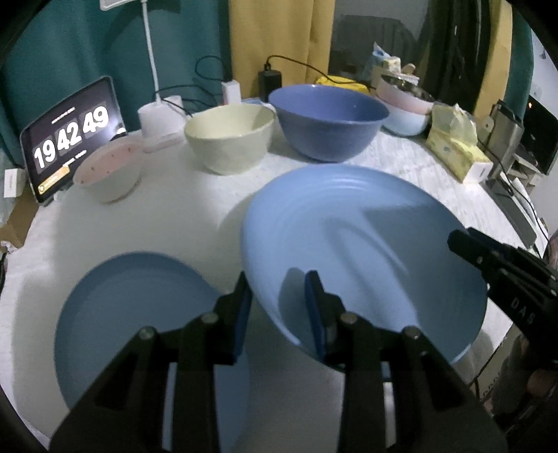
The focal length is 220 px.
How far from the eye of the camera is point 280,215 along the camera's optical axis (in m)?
0.163

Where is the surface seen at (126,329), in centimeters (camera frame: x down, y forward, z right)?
(9.0, 13.3, -13.0)

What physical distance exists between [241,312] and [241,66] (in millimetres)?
454

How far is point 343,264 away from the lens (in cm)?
14.7

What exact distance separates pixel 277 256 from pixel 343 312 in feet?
0.217

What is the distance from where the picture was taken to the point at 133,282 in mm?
161

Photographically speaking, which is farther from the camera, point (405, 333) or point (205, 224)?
point (205, 224)

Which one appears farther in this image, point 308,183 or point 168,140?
point 168,140

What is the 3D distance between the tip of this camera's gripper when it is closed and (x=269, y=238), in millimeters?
30

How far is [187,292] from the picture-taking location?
0.155m

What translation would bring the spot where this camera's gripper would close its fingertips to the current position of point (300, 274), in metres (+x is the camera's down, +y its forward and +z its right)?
(-0.002, 0.007, 0.016)

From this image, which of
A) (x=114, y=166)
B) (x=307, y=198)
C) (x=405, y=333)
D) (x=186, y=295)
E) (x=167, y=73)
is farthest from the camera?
(x=167, y=73)

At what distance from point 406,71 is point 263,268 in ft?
1.945

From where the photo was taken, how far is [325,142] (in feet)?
0.759

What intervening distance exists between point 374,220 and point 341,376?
5.26 inches

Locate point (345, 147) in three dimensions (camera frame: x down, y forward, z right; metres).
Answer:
(-0.094, 0.238, 0.082)

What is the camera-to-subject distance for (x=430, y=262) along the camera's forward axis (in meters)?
0.145

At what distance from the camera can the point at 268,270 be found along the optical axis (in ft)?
0.412

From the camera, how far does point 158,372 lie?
52 mm

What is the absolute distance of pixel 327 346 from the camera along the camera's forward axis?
66mm

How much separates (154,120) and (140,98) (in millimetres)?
87

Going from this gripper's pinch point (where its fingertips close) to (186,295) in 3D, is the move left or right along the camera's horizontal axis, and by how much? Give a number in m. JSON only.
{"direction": "left", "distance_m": 0.073}

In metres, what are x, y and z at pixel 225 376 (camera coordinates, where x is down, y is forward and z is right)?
(0.101, 0.113, -0.034)

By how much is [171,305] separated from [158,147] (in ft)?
0.981

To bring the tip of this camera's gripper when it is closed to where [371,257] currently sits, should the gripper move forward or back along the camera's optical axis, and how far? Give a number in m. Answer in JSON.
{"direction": "forward", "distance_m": 0.022}

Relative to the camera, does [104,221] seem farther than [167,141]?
No

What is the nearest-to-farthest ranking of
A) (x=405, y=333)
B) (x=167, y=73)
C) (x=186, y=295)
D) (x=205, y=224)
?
1. (x=405, y=333)
2. (x=186, y=295)
3. (x=205, y=224)
4. (x=167, y=73)
